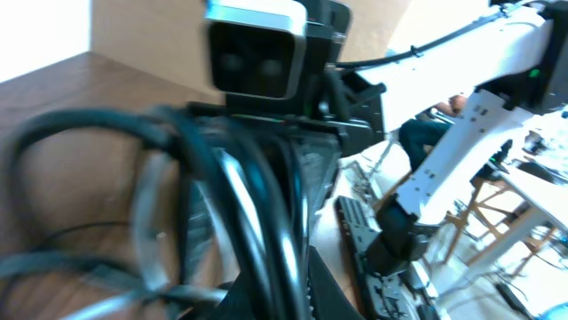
**Where along the depth axis is the spot at (x=372, y=184), counting from the camera? No need to be exact.**
Maybe 281 centimeters.

**What's farther from the viewpoint: the spot at (x=90, y=174) or the spot at (x=38, y=251)?**
I think the spot at (x=90, y=174).

**The spot at (x=390, y=105) — depth? No need to be exact.**
I'd estimate 27 centimeters.

**For the spot at (x=445, y=281) and the spot at (x=443, y=89), which is farther from the camera?**
The spot at (x=445, y=281) lies farther out.

**Give me the range from the camera to the spot at (x=489, y=72). No need to be exact.**
It's 29 centimeters away.

**So how far is the spot at (x=372, y=184) from the spot at (x=38, y=251)? No need to be exact.**
Straight line: 272 centimeters.

**What is the direct line distance between the spot at (x=390, y=105) and the spot at (x=445, y=281)? No need to be exact.**
That's roughly 229 centimeters.

**Roughly how far is the spot at (x=489, y=72) from the spot at (x=90, y=174) in the actual scene? No need to be exact.**
56 centimeters or so.

